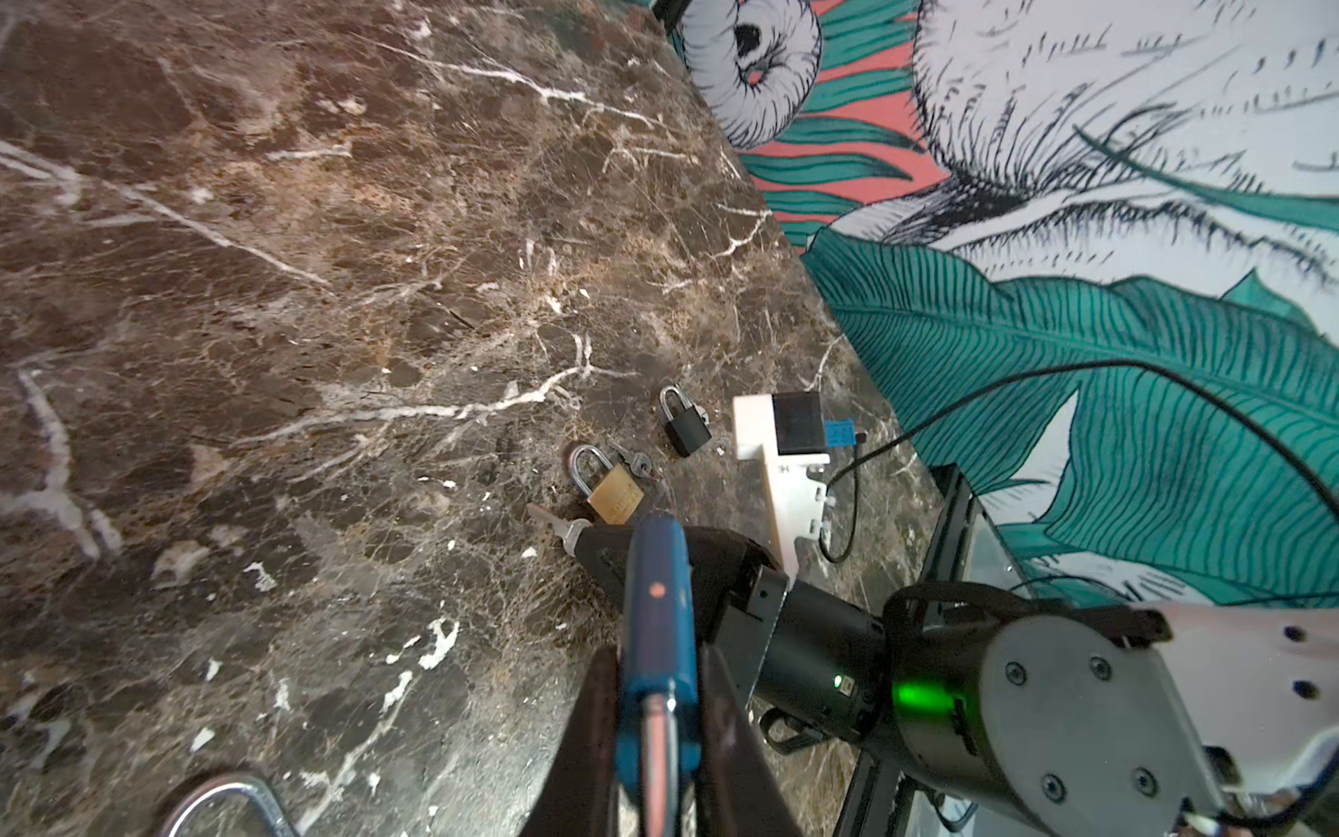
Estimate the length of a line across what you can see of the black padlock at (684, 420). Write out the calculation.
Physical span ~ 5.4 cm
Opposite edges: (667, 386), (698, 449)
Span in pixels = sqrt((698 - 667)**2 + (449 - 386)**2) = 70 px
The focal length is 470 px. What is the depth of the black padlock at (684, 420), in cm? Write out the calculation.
Distance from the camera = focal length * physical span / span in pixels = 470 * 5.4 / 70 = 36.3 cm
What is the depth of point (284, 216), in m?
0.24
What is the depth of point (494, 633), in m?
0.23
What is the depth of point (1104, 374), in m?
0.53
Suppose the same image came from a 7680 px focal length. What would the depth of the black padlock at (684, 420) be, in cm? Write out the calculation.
Distance from the camera = focal length * physical span / span in pixels = 7680 * 5.4 / 70 = 592.5 cm
